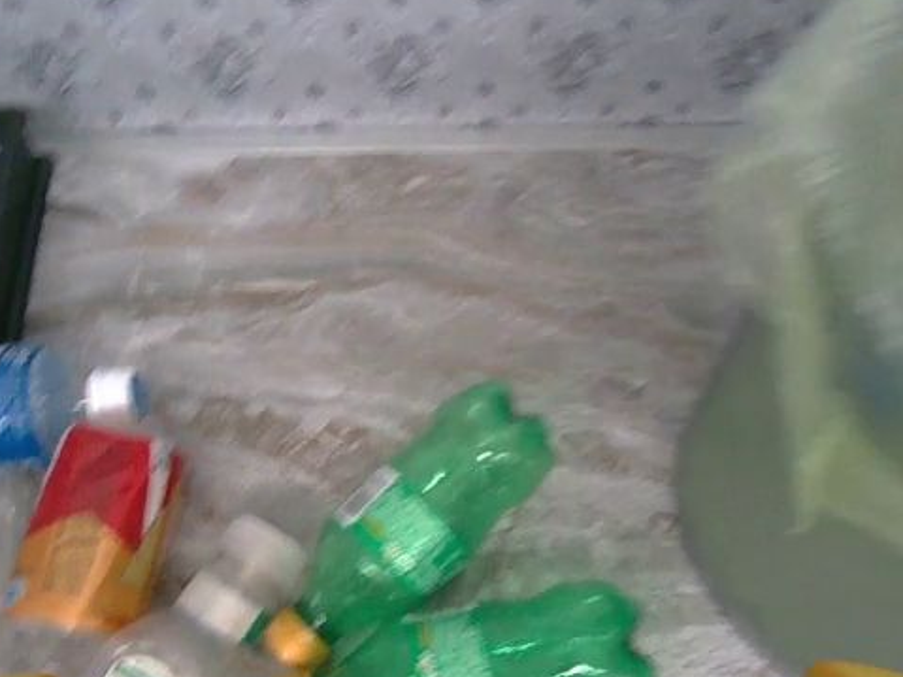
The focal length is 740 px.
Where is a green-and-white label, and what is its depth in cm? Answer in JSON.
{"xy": [411, 540], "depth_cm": 32.0}
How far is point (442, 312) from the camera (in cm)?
44.0
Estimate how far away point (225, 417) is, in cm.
40.9
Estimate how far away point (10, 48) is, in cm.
46.4
